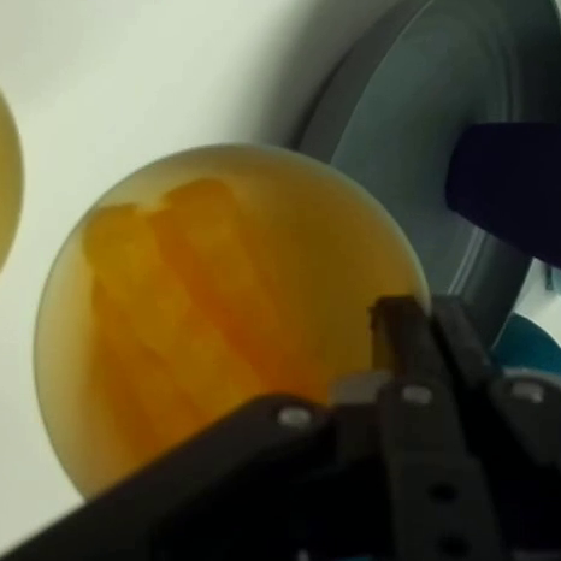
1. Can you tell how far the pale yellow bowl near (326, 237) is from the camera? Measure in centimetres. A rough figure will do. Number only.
17
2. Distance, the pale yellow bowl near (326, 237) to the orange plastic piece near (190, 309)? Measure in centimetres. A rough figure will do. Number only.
3
